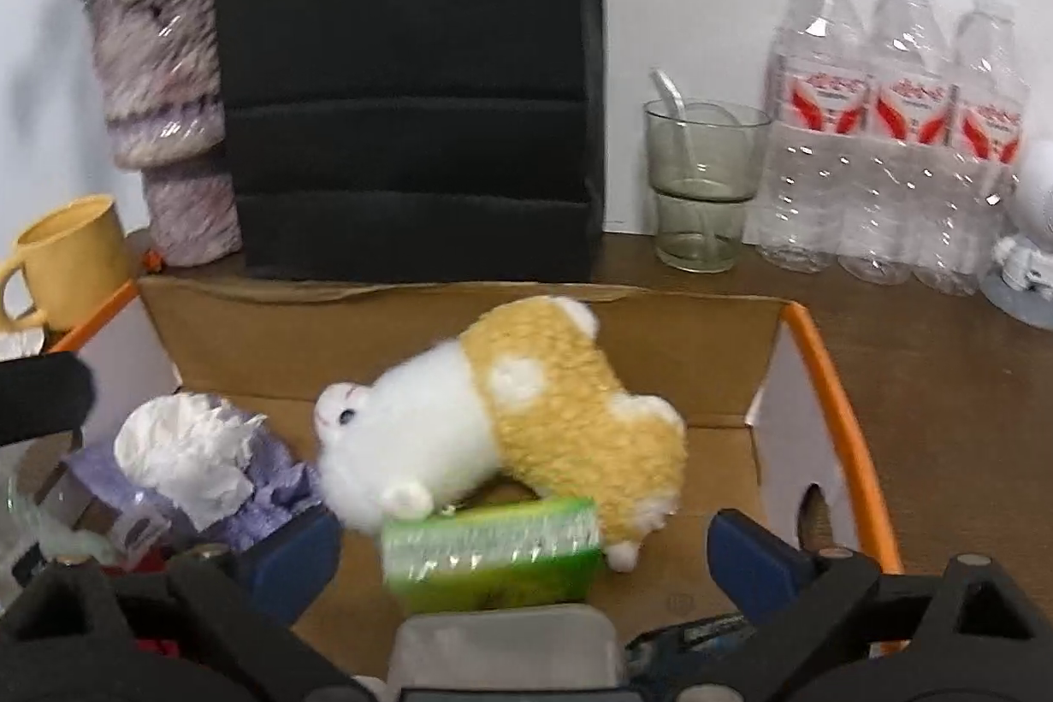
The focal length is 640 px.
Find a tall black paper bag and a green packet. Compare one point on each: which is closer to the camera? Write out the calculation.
Tall black paper bag: at (412, 20), depth ≈ 33.1 cm
Green packet: at (531, 553), depth ≈ 18.5 cm
Comparison: 18.5 < 33.1
Closer to the camera: green packet
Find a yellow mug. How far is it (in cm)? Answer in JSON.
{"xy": [75, 260], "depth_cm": 38.5}
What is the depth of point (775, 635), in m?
0.068
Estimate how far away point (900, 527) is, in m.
0.238
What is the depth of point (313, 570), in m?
0.115
